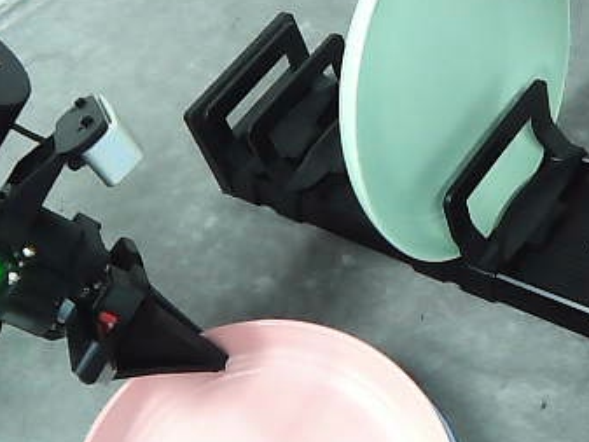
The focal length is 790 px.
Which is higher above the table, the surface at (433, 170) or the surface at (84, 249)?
the surface at (84, 249)
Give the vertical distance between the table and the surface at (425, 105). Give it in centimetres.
10.6 centimeters
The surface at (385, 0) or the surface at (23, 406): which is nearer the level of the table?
the surface at (23, 406)
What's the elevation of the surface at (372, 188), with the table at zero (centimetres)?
11.2 centimeters
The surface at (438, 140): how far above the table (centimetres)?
7.9 centimeters
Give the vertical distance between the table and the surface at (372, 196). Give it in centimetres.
10.9 centimeters
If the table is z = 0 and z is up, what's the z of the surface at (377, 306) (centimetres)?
0.0 centimeters
